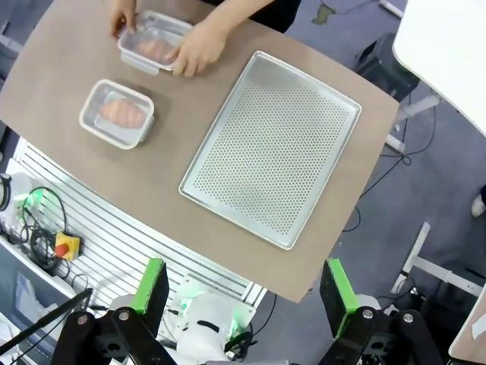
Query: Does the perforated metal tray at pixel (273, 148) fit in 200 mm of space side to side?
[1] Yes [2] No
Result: [2] No
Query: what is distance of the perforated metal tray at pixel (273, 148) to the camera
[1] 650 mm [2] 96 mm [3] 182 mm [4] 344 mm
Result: [1] 650 mm
